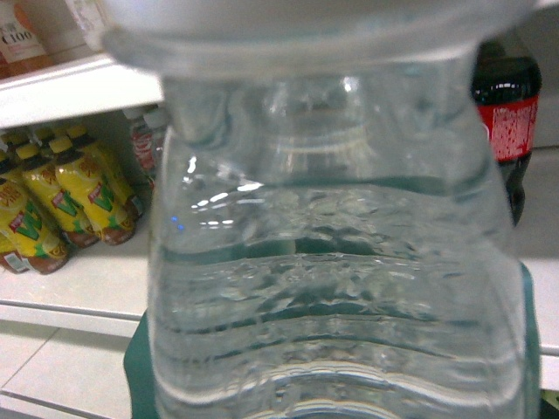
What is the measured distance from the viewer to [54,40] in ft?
2.120

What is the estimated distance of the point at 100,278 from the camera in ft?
1.878

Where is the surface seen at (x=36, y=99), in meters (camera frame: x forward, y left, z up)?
(0.285, 0.207, 0.098)

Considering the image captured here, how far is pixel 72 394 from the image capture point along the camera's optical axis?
705 millimetres

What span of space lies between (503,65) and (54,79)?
0.390 metres

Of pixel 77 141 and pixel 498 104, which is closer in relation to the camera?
pixel 498 104

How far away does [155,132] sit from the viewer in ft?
1.504

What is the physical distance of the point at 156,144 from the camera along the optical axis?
18.43 inches

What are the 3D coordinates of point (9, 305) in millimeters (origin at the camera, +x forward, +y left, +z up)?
(588, 472, -148)

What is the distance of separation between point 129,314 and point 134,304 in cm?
1.8

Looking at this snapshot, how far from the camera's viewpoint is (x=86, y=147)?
0.588 meters

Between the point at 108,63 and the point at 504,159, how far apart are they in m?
0.370

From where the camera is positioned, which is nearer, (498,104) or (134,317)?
(498,104)

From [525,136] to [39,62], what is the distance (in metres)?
0.722

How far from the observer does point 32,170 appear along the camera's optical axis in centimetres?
57.7

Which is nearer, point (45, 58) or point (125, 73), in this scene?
point (125, 73)

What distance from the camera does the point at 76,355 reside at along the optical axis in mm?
791
